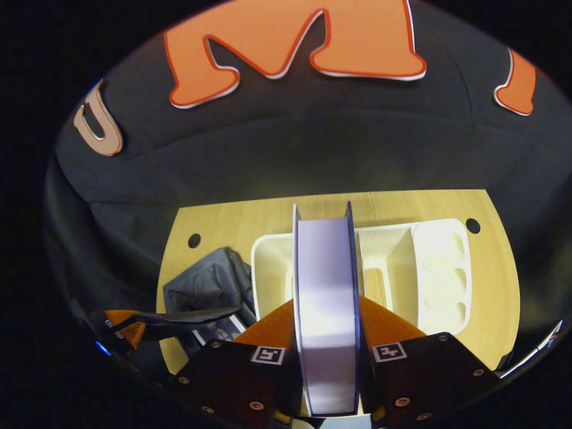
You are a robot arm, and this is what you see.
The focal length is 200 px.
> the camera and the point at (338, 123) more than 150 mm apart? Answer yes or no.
yes
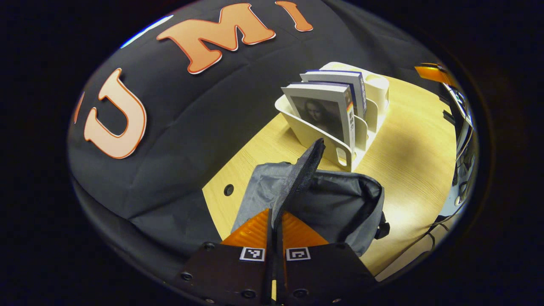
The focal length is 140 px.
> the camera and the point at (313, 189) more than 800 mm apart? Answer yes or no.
no
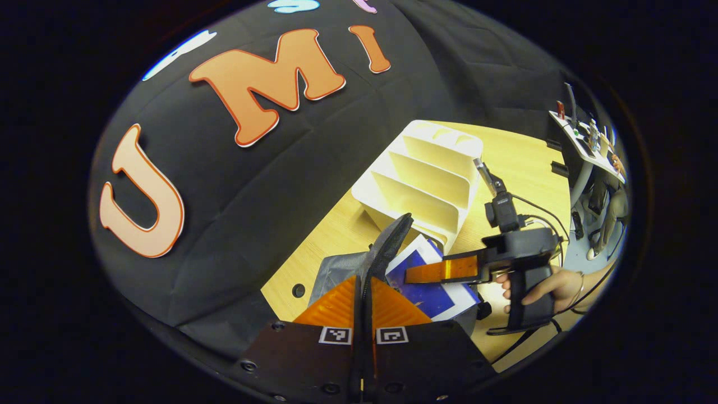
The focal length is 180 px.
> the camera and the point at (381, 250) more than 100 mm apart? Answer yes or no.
yes
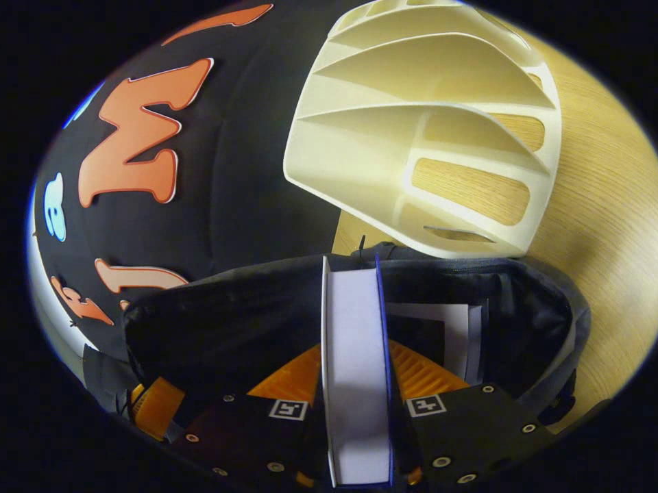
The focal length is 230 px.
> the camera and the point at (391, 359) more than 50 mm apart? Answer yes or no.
yes
